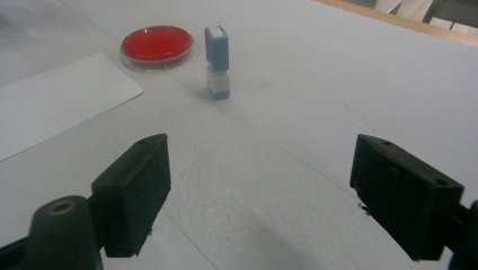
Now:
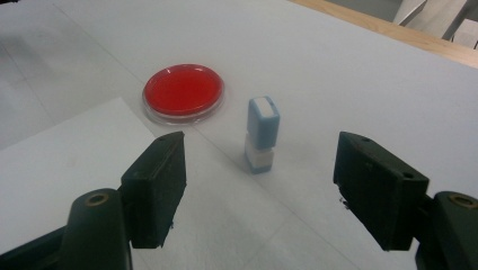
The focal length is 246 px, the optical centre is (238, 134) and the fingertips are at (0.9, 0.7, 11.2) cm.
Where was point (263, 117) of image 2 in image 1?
[213, 37]
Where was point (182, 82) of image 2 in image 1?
[155, 37]
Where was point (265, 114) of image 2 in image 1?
[216, 35]
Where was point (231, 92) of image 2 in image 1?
[200, 48]
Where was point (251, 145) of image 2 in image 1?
[210, 72]
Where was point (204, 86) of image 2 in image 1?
[175, 40]
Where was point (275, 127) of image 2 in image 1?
[226, 48]
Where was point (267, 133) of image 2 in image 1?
[220, 55]
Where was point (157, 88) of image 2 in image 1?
[133, 42]
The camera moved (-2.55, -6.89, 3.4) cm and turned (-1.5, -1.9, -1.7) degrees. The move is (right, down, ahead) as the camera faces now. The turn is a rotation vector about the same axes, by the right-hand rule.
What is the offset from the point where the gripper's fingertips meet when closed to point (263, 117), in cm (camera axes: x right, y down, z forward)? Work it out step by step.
Same point in image 1: (213, 37)
Lens distortion: small
Corrected for the turn = (213, 37) rotated by (1.5, 1.9, 1.7) degrees = (224, 29)
Parallax in y = 29 − 117 = -88 px
Pixels from centre = 29 − 134 = -105 px
Depth = (focal length × move down − pixels from centre × move ahead) ÷ parallax = (246 × (-6.89) − (-105) × 3.4) ÷ (-88) = (-1694.94 − (-357)) ÷ (-88) = -1337.94 ÷ (-88) = 15.2 cm
Right of the camera = (x − centre x) × depth ÷ focal length = (263 − 238) × 15.2 ÷ 246 = 1.5 cm
Down from the camera = (y − centre y) × depth ÷ focal length = (117 − 134) × 15.2 ÷ 246 = -1.1 cm
From the fingertips = (right, down, depth) − fingertips = (1.5, -1.1, 15.2) − (0.9, 0.7, 11.2) = (0.6, -1.8, 4.0) cm
Is that point where the fingertips would close? no
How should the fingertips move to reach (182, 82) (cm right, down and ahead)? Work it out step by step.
Same point in image 1: (155, 37)
Lens distortion: small
Corrected for the turn = (155, 37) rotated by (1.5, 1.9, 1.7) degrees = (166, 28)
Parallax in y = 28 − 82 = -54 px
Pixels from centre = 28 − 134 = -106 px
Depth = (focal length × move down − pixels from centre × move ahead) ÷ parallax = (246 × (-6.89) − (-106) × 3.4) ÷ (-54) = (-1694.94 − (-360.4)) ÷ (-54) = -1334.54 ÷ (-54) = 24.7 cm
Right of the camera = (x − centre x) × depth ÷ focal length = (182 − 238) × 24.7 ÷ 246 = -5.6 cm
Down from the camera = (y − centre y) × depth ÷ focal length = (82 − 134) × 24.7 ÷ 246 = -5.2 cm
From the fingertips = (right, down, depth) − fingertips = (-5.6, -5.2, 24.7) − (0.9, 0.7, 11.2) = (-6.5, -5.9, 13.5) cm
Is that point where the fingertips would close? no
